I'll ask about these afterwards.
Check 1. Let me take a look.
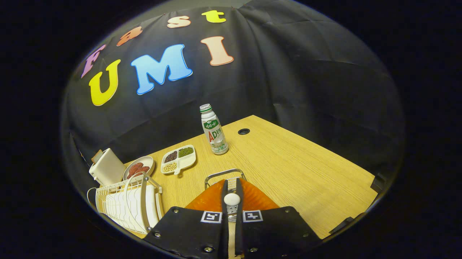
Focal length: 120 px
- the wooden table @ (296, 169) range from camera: 0.267 meters.
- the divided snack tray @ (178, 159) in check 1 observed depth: 0.408 meters.
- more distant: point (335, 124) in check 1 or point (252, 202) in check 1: Point (335, 124) in check 1.
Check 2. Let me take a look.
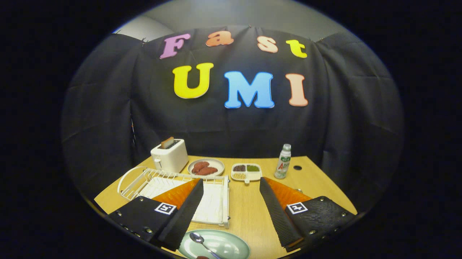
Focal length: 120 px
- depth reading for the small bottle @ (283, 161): 0.485 meters.
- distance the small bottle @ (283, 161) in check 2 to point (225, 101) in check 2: 0.590 meters.
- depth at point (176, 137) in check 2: 0.849 meters.
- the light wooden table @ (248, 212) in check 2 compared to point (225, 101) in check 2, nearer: The light wooden table @ (248, 212) in check 2.
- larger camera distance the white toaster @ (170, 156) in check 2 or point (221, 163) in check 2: Point (221, 163) in check 2.
